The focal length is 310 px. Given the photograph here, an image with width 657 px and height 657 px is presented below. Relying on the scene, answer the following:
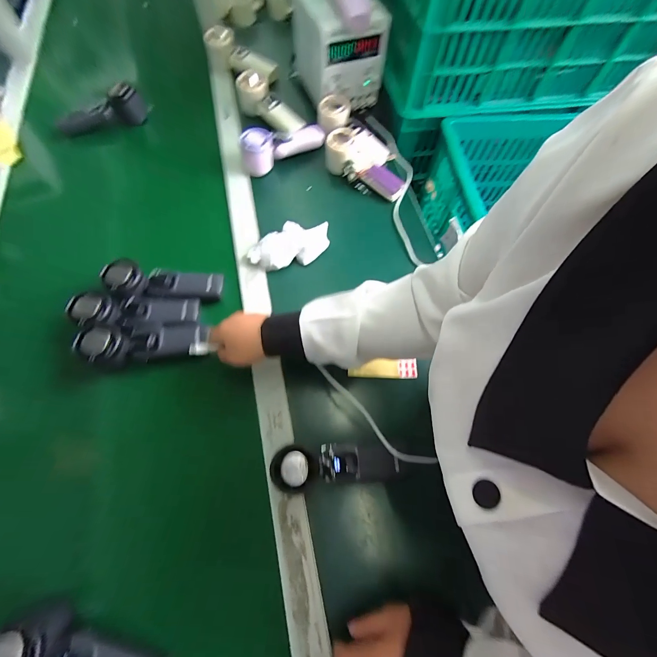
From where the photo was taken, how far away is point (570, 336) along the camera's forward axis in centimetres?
17.2

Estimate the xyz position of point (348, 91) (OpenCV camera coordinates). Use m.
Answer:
(0.041, -0.481, 0.619)

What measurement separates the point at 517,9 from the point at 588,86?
0.825ft

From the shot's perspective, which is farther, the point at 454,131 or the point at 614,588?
the point at 454,131

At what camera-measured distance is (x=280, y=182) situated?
589mm

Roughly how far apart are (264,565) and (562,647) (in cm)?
36.0

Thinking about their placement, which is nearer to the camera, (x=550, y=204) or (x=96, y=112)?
(x=550, y=204)

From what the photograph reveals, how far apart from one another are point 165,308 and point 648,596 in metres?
0.52

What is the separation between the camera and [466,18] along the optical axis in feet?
1.56

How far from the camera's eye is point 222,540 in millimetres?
424

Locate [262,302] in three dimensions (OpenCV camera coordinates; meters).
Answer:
(-0.109, -0.043, 0.505)

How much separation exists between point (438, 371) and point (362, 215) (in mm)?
396

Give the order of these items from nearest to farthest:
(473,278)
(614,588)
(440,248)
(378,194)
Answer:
1. (614,588)
2. (473,278)
3. (378,194)
4. (440,248)

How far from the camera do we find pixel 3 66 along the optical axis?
2.246ft

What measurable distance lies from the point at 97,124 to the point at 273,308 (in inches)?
22.47

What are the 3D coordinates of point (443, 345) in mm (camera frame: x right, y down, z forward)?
(88, 13, 235)

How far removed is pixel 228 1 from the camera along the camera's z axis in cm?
80.4

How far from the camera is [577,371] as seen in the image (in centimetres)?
17.1

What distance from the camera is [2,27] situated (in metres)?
0.66

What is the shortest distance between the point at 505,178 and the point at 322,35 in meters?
0.50

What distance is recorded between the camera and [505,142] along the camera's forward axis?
632 millimetres

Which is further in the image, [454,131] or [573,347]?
[454,131]

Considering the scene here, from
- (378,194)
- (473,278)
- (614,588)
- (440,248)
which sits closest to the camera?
(614,588)
